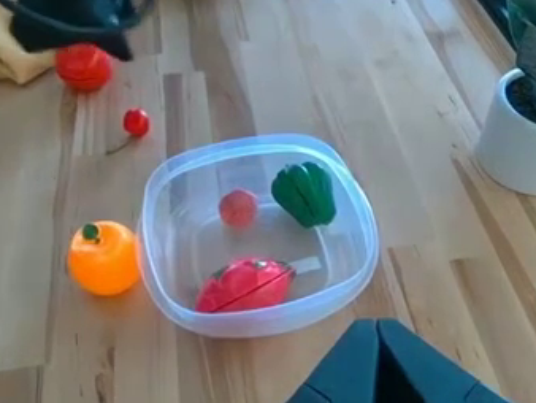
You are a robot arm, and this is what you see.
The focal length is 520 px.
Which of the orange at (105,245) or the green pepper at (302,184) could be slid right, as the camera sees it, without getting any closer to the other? the green pepper
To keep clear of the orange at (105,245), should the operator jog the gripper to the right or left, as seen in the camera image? right
